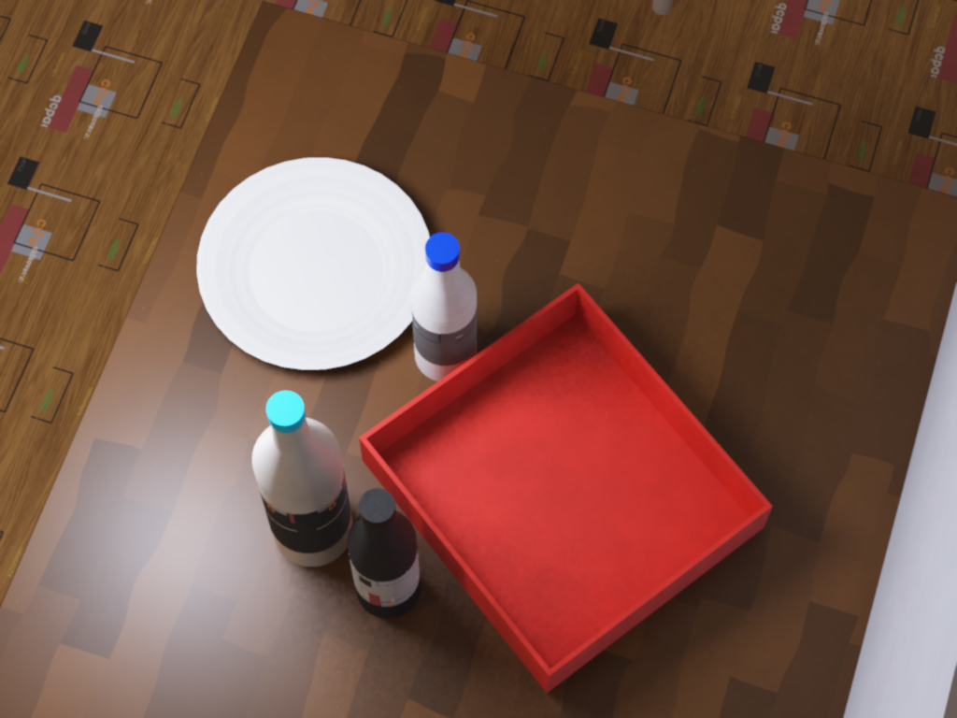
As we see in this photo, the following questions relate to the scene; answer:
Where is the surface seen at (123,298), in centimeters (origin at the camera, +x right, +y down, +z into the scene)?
(-47.7, -8.1, 275.8)

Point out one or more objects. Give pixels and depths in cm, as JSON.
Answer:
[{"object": "plate", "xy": [312, 263], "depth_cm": 202.6}]

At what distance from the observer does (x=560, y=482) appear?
1936mm

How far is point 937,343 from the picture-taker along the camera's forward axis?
2.00 meters

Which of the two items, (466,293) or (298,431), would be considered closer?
(298,431)

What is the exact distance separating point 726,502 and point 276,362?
44.8 cm

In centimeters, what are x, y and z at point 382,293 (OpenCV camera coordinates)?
(-9.4, -6.5, 201.1)

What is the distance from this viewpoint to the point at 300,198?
2049 mm

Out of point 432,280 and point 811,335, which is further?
point 811,335

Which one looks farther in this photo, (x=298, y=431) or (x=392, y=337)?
(x=392, y=337)

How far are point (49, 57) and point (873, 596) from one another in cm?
154.5

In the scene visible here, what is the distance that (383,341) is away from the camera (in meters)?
1.97

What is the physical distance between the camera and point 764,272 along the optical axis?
6.649 feet

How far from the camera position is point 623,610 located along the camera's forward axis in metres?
1.89

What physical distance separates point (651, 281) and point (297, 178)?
36.8 cm

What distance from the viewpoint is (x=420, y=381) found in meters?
1.98

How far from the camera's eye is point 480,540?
75.34 inches

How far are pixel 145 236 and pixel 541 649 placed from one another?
1140mm
